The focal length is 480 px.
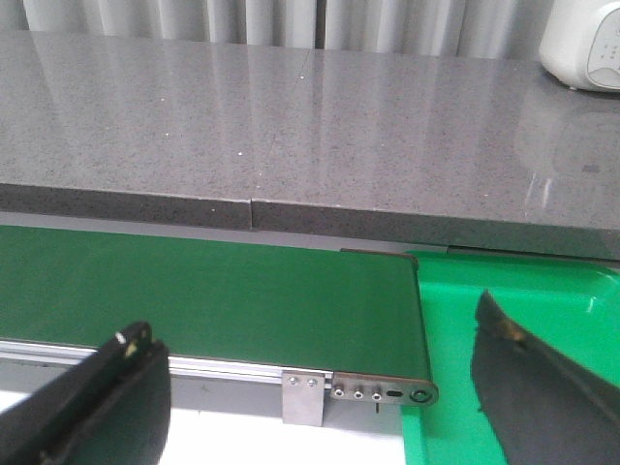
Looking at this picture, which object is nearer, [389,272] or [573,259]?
[389,272]

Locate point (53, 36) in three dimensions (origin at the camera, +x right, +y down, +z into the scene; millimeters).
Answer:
(-560, -409, 1066)

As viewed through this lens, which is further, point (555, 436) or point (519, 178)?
point (519, 178)

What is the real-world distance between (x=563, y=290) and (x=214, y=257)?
1.277 ft

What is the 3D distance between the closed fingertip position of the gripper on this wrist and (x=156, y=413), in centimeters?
4.0

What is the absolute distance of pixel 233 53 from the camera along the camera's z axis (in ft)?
3.291

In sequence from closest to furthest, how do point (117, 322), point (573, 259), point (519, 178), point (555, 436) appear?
point (555, 436), point (117, 322), point (573, 259), point (519, 178)

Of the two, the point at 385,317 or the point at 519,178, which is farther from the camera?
the point at 519,178

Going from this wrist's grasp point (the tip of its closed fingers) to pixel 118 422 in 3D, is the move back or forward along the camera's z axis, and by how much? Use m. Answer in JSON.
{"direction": "back", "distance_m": 0.024}

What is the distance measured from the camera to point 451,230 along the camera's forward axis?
51.8 centimetres

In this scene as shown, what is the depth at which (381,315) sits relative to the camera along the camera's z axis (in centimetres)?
42.3

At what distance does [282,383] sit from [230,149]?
0.344 meters

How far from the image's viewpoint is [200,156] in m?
0.610

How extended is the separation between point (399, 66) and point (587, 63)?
332mm

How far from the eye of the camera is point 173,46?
1038mm

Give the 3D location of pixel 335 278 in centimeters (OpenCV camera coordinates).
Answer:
(2.8, 5.5, 46.0)

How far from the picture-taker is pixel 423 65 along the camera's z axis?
979mm

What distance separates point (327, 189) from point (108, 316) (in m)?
0.266

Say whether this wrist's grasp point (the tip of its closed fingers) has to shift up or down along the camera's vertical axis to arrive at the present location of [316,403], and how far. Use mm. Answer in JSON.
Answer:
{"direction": "down", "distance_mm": 117}

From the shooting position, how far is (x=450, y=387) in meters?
0.446

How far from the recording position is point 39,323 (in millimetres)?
404

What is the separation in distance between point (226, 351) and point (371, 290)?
0.479ft

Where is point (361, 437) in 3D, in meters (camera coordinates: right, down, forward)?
(0.046, 0.182, 0.404)

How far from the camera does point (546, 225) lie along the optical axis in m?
0.502

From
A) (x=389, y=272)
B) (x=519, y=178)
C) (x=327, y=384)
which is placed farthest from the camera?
(x=519, y=178)

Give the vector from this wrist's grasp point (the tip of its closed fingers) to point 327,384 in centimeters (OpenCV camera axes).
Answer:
(1.4, 9.7, 26.3)

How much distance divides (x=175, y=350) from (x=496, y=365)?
32.7 centimetres
